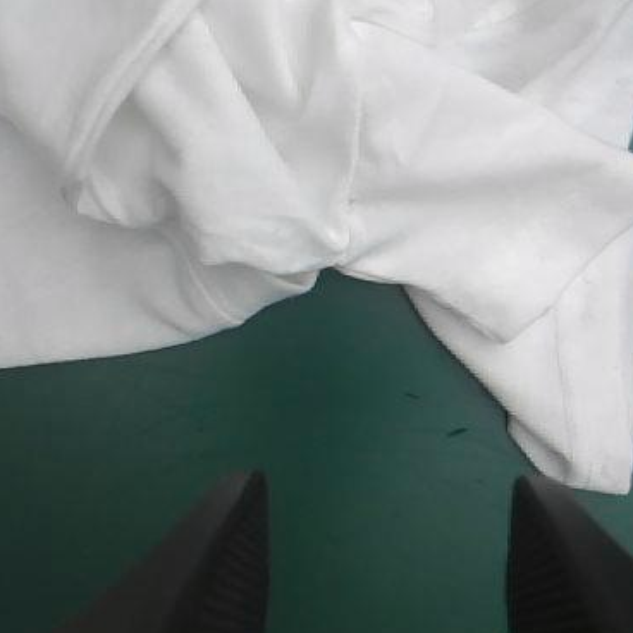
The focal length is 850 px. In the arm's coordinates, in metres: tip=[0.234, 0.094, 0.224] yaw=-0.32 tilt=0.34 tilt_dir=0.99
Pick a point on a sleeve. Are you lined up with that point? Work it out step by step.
Sleeve: pixel (573, 334)
Going straight down, the gripper lands at: (340, 400)
Offset right in the picture ≈ 0.072 m
Offset up in the picture ≈ 0.023 m
Picture right, in the arm's axes = (cos(yaw), sin(yaw)) = (cos(-0.32), sin(-0.32)) = (0.949, -0.315)
Picture up, in the arm's axes = (-sin(yaw), cos(yaw)) = (0.315, 0.949)
Move = offset right × picture right + offset up × picture up = 0.072 × (0.949, -0.315) + 0.023 × (0.315, 0.949) = (0.076, -0.001) m
Goal = tip + move = (0.234, 0.094) + (0.076, -0.001) = (0.310, 0.093) m
Length of the move = √(0.076² + (-0.001)²) = 0.076 m
Lined up (within 0.02 m)? 0.076 ≥ 0.02, so no
